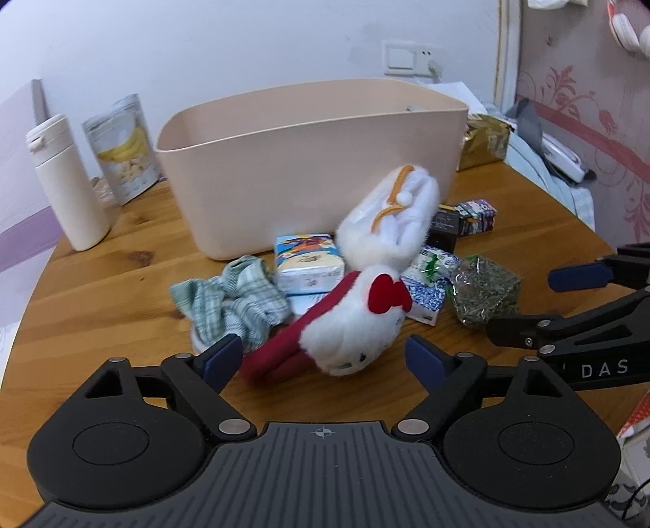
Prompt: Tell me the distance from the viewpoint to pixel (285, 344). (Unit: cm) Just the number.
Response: 16.8

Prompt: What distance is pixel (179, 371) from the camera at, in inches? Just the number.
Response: 3.3

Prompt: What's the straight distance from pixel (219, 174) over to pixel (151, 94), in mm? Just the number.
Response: 493

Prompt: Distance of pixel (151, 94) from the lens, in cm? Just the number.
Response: 48.0

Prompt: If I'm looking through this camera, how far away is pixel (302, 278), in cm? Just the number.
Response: 20.6

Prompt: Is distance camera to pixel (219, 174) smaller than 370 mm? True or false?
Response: true

